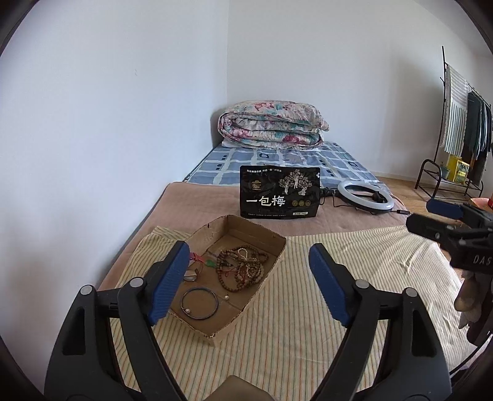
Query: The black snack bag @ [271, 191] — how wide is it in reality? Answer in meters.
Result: 0.150 meters.
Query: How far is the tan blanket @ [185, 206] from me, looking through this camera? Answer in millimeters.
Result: 590 millimeters.
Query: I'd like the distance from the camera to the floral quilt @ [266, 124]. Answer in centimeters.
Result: 118.2 centimeters.
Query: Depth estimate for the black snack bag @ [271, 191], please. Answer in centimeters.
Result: 53.2 centimeters.
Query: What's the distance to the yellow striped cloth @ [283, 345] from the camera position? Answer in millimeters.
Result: 232 millimeters.
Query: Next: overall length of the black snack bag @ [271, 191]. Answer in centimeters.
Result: 23.2 centimeters.
